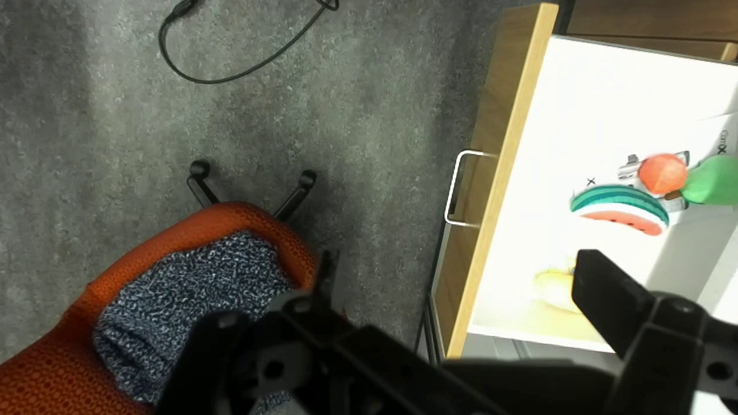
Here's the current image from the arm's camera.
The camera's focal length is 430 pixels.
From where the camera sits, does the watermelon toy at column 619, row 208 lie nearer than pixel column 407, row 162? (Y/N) Y
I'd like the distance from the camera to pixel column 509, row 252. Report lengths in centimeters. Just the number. 65.4
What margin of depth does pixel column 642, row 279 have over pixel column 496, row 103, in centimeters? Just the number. 15.5
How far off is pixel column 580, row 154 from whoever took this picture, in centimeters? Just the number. 58.9
